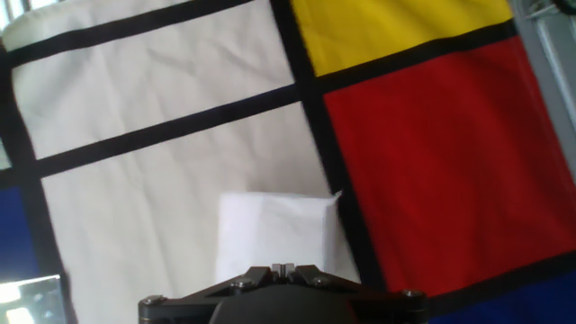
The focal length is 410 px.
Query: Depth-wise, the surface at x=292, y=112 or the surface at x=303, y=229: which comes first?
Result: the surface at x=303, y=229
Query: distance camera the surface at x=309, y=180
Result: 0.445 m
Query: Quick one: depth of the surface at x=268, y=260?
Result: 0.334 m
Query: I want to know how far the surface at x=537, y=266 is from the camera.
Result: 0.440 m
